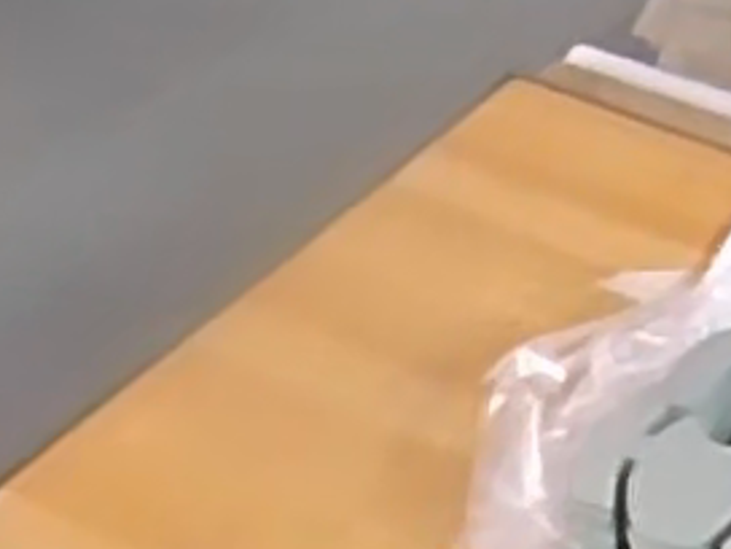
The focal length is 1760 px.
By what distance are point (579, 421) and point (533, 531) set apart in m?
0.058

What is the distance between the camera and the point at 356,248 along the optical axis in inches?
46.37

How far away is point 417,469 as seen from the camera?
99.8 cm

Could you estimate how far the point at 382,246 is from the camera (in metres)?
1.183

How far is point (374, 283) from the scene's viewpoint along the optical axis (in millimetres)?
1148

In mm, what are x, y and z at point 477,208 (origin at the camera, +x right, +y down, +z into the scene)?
(79, -47, 1240)

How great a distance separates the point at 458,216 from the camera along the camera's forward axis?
4.025 ft

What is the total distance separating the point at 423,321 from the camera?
1.120 metres

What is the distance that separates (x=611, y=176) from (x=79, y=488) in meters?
0.485

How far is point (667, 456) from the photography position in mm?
833

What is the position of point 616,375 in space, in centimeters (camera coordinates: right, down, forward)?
(12.5, 5.0, 86.7)

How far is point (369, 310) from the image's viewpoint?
1.127m

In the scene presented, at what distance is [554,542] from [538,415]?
0.063 m

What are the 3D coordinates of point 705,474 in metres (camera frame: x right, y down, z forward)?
(0.162, 0.096, 0.825)

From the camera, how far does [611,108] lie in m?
1.349
